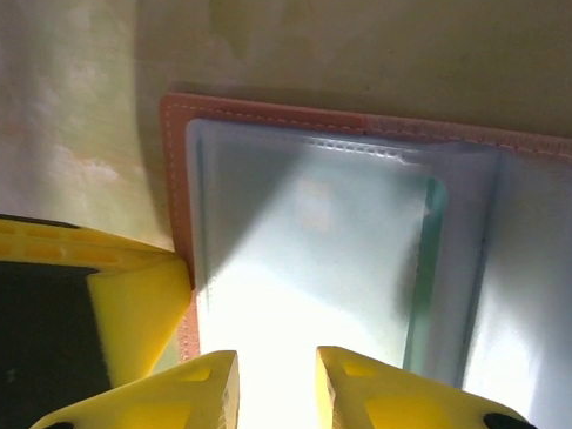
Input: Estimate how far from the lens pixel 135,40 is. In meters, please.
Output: 0.122 m
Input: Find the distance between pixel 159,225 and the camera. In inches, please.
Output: 5.6 in
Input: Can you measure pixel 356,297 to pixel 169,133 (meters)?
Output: 0.068 m
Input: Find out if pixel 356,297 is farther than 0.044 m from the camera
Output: yes
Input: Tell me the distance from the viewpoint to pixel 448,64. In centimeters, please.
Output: 8.4 cm
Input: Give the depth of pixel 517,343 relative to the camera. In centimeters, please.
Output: 8.6 cm
